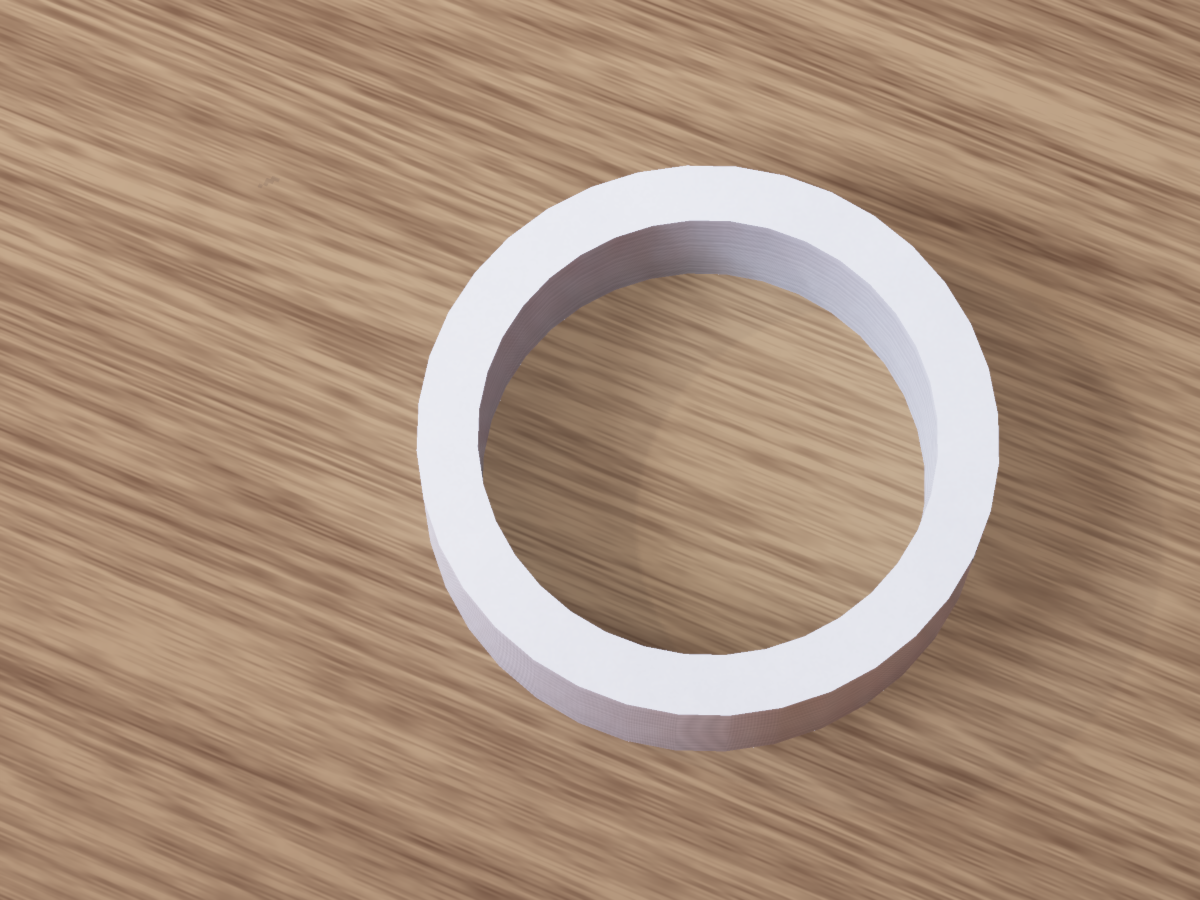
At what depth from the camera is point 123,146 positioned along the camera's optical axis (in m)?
0.60

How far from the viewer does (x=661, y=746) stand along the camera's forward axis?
1.854 ft

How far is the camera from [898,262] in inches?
22.38

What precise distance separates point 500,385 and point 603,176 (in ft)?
0.15

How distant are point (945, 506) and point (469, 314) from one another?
0.280 feet

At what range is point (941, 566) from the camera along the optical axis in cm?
55.1

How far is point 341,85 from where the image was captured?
605 mm

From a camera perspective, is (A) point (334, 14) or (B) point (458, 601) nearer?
(B) point (458, 601)

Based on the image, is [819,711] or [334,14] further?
[334,14]

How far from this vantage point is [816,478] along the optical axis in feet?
1.91

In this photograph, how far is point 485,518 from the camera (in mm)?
554

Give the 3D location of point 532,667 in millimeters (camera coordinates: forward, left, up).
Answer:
(552, 11, -35)

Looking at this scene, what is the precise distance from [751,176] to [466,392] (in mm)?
62

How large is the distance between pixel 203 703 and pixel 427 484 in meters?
0.06

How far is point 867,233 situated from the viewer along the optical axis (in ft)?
1.87

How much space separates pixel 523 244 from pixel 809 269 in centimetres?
5.0

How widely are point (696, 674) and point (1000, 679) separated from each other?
57mm

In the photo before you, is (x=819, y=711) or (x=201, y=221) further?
(x=201, y=221)

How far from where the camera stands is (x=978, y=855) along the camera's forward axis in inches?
22.05

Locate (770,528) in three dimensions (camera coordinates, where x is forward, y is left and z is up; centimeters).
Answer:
(57.8, -2.9, -1.3)

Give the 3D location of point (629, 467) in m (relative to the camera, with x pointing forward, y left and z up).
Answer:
(0.582, -0.005, -0.003)
